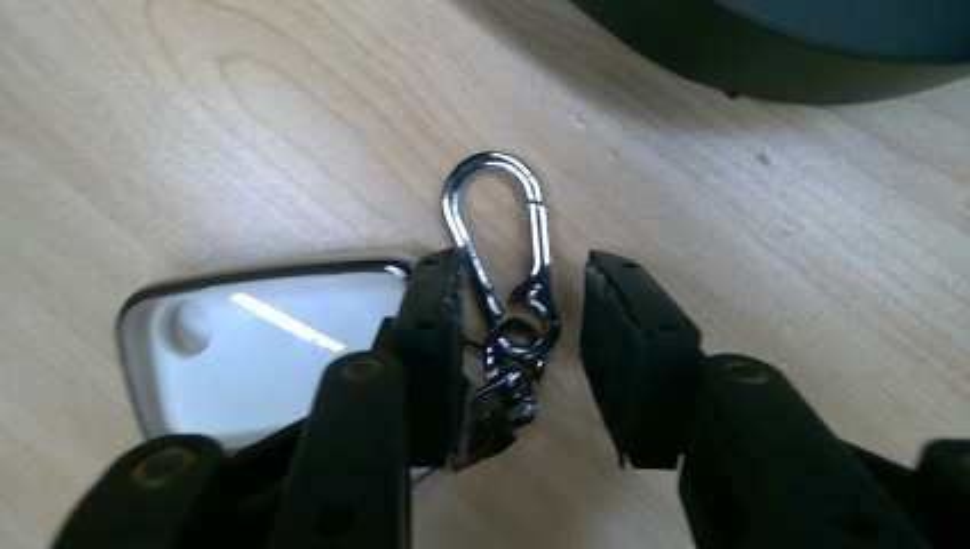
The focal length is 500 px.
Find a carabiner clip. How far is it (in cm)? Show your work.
Location: (534, 291)
Opposite edges: (479, 153), (535, 359)
Span in the image = sqrt((535 - 479)**2 + (359 - 153)**2) = 213 px
Physical span ~ 4.8 cm
Depth = focal length * physical span / span in the image = 500 * 4.8 / 213 = 11.3 cm
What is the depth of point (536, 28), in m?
0.110
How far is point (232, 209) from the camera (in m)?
0.118
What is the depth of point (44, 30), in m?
0.115
